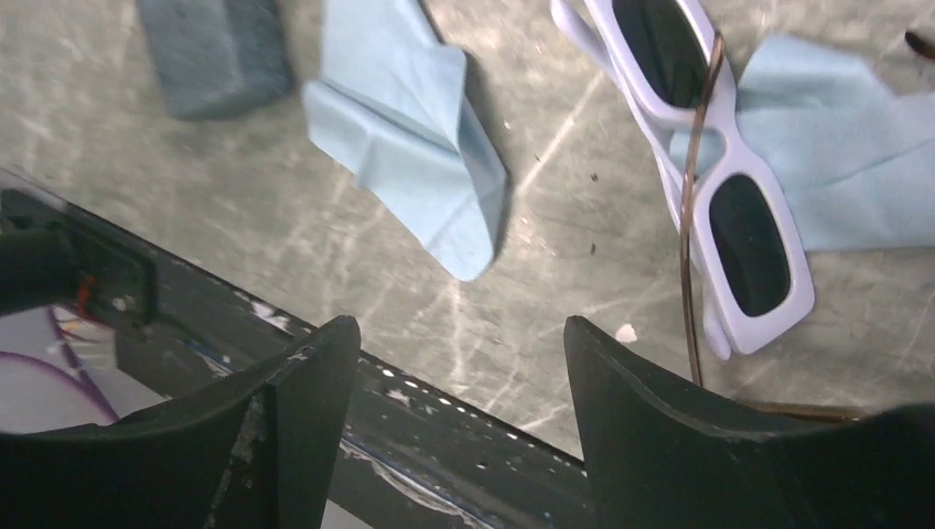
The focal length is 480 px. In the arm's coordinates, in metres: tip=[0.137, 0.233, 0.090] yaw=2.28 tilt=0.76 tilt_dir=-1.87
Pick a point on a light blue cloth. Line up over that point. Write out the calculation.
Light blue cloth: at (394, 123)
Where the gripper would land: (548, 262)
Gap right in the picture ~ -0.083 m
Gap up in the picture ~ 0.063 m
Picture right, in the arm's axes = (cos(yaw), sin(yaw)) = (cos(2.28), sin(2.28)) = (-0.651, 0.759)
Picture up, in the arm's axes = (-sin(yaw), cos(yaw)) = (-0.759, -0.651)
Move = gap right * picture right + gap up * picture up = -0.083 * (-0.651, 0.759) + 0.063 * (-0.759, -0.651) = (0.006, -0.104) m
New position = tip + move = (0.137, 0.233) + (0.006, -0.104) = (0.143, 0.129) m
Distance to move = sqrt(0.006**2 + (-0.104)**2) = 0.104 m
Lined up before the move (within 0.02 m)? 0.104 >= 0.02, so no
